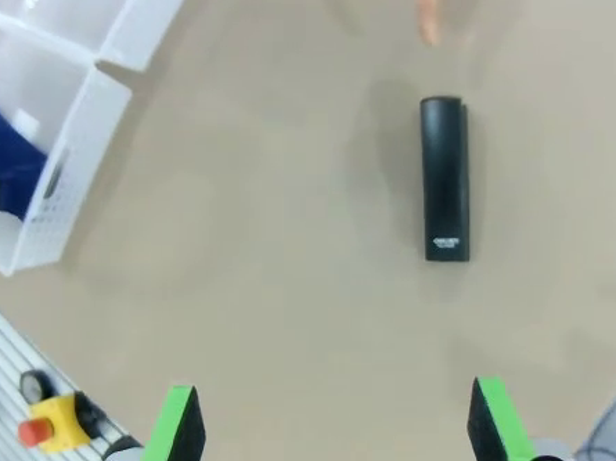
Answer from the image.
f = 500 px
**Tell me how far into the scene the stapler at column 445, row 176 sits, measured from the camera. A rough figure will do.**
around 0.32 meters

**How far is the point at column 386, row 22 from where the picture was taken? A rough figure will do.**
around 0.39 meters

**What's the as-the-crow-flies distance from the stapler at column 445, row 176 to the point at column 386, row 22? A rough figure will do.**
around 0.15 meters

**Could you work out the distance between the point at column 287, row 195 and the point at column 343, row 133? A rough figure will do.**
around 0.07 meters

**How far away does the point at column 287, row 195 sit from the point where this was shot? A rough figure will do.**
around 0.41 meters

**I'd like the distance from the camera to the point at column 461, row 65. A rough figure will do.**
around 0.37 meters

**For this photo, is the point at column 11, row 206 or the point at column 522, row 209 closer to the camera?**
the point at column 522, row 209

